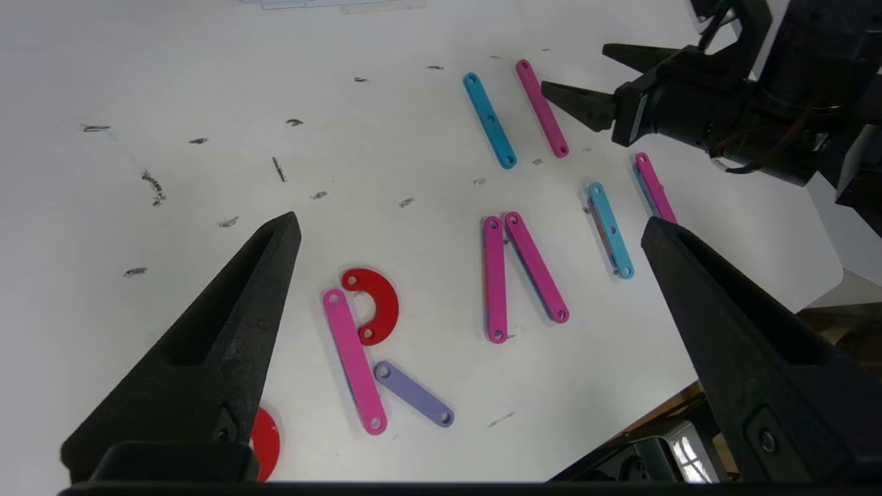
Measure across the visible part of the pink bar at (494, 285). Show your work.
Actual span ≈ 13.1 cm
Edge pixels: (492, 216), (497, 343)
Span in pixels = sqrt((497 - 492)^2 + (343 - 216)^2) = 127 px
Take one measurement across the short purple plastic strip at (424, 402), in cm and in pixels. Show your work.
Actual span ≈ 9.0 cm
Edge pixels: (376, 366), (452, 423)
Span in pixels = sqrt((452 - 376)^2 + (423 - 366)^2) = 95 px
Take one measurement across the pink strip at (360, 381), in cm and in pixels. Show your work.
Actual span ≈ 13.0 cm
Edge pixels: (330, 290), (378, 433)
Span in pixels = sqrt((378 - 330)^2 + (433 - 290)^2) = 151 px
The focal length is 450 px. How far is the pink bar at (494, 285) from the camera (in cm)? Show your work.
Depth = focal length * actual span / span in pixels = 450 * 13.1 / 127 = 46.4 cm
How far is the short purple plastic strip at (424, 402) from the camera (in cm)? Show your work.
Depth = focal length * actual span / span in pixels = 450 * 9.0 / 95 = 42.6 cm
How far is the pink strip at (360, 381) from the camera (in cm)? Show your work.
Depth = focal length * actual span / span in pixels = 450 * 13.0 / 151 = 38.7 cm
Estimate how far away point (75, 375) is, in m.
0.32
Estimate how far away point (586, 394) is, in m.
0.47
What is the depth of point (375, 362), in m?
0.40
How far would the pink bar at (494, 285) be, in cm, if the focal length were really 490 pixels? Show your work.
Depth = focal length * actual span / span in pixels = 490 * 13.1 / 127 = 50.5 cm
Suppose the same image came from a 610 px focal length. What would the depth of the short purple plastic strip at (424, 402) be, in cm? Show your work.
Depth = focal length * actual span / span in pixels = 610 * 9.0 / 95 = 57.8 cm
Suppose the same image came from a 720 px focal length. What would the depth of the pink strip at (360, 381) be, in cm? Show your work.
Depth = focal length * actual span / span in pixels = 720 * 13.0 / 151 = 62.0 cm
